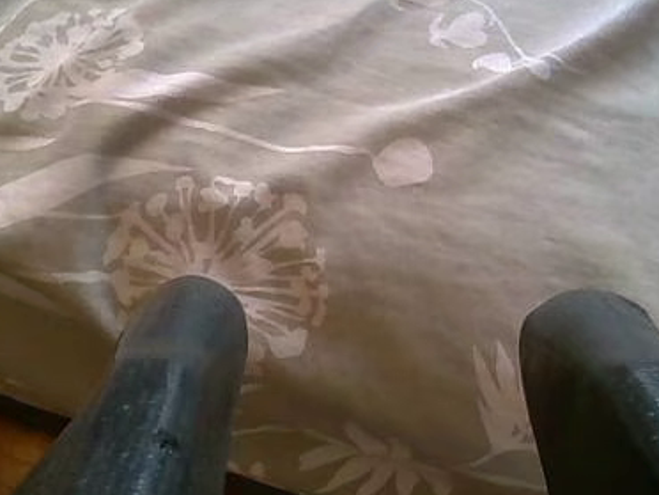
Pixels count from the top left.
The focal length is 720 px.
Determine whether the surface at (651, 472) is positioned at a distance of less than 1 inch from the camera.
No

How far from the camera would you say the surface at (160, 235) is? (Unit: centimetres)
27.2 centimetres

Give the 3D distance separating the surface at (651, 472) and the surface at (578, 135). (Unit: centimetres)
24.4 centimetres

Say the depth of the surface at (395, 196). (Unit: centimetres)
27.3 centimetres

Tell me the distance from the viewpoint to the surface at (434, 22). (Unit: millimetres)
307 millimetres

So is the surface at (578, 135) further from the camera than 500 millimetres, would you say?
No

